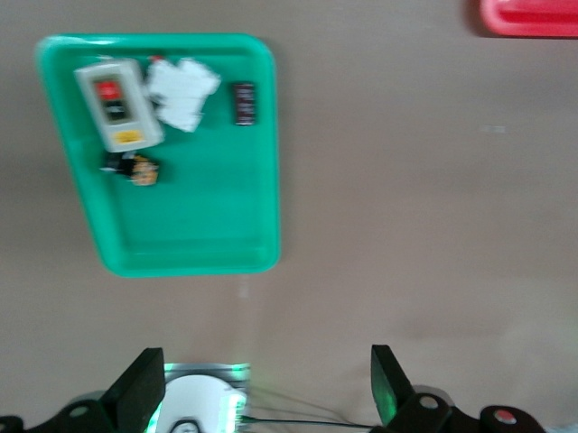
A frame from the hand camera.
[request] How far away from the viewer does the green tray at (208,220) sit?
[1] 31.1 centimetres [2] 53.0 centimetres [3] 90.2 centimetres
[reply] 2
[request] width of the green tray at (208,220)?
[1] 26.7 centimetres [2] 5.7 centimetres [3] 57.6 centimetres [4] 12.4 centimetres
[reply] 1
